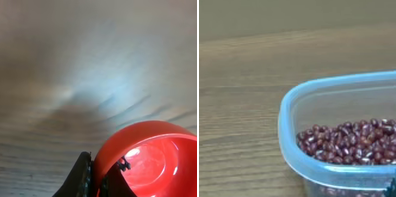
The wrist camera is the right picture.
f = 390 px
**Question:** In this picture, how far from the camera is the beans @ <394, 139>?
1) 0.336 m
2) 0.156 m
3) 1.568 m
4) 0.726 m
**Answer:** 1

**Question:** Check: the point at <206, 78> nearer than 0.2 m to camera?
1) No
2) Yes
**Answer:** 1

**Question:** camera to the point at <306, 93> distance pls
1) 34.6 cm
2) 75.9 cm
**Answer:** 1

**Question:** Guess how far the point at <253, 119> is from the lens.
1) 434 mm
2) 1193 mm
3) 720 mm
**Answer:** 1

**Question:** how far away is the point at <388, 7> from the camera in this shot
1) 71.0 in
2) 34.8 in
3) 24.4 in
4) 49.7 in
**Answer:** 3

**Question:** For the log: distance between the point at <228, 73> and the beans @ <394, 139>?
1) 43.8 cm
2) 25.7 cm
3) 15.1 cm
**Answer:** 2

